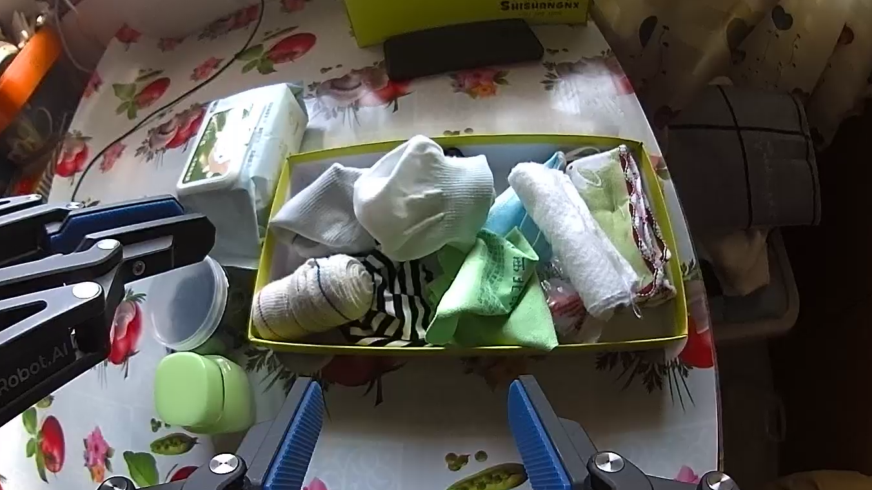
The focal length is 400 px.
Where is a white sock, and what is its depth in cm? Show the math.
Pixel: (426, 205)
Endpoints: (354, 210), (493, 182)
Size in pixels = sqrt((493 - 354)**2 + (210 - 182)**2) = 142 px
Real size ~ 8.4 cm
Distance from the camera = focal length * real size / size in pixels = 400 * 8.4 / 142 = 23.7 cm
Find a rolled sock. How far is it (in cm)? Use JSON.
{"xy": [314, 296], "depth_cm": 22.7}
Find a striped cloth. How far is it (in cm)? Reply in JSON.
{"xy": [395, 305], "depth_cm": 24.2}
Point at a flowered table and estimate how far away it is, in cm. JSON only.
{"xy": [388, 463], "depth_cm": 23.5}
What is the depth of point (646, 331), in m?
0.22
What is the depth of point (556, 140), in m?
0.27
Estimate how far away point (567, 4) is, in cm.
34.4
